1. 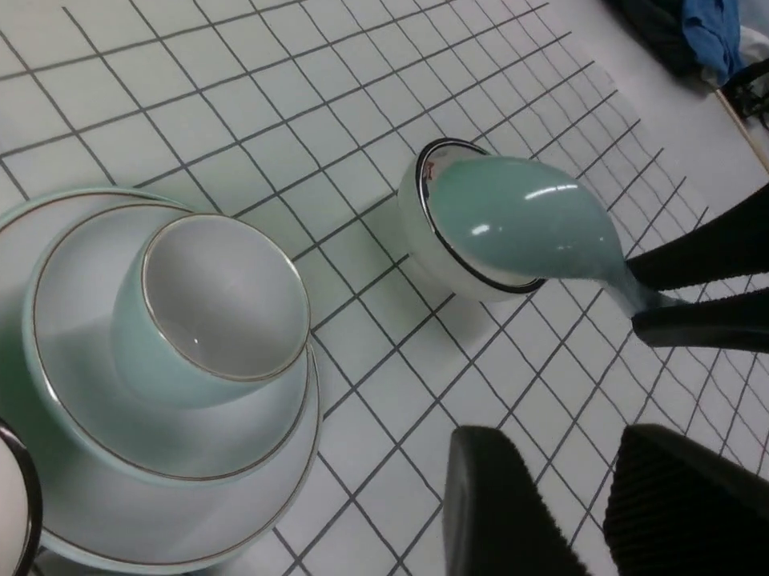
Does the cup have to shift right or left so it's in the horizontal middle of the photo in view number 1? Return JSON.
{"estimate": "right"}

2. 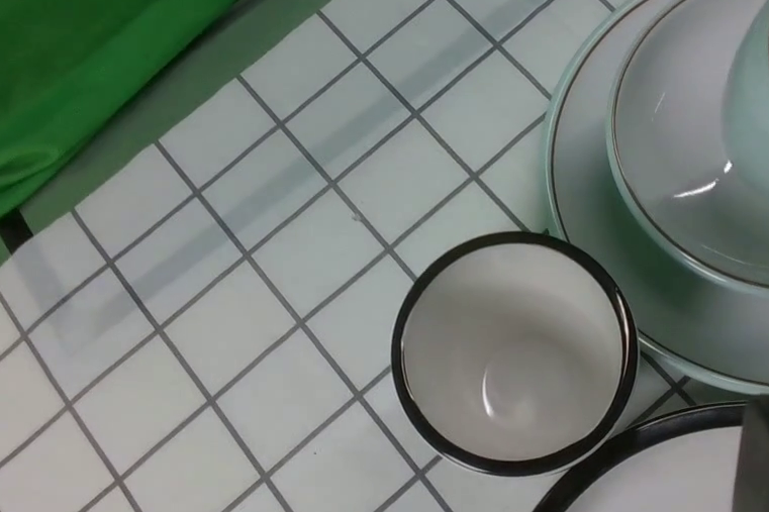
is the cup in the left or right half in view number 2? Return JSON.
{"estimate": "right"}

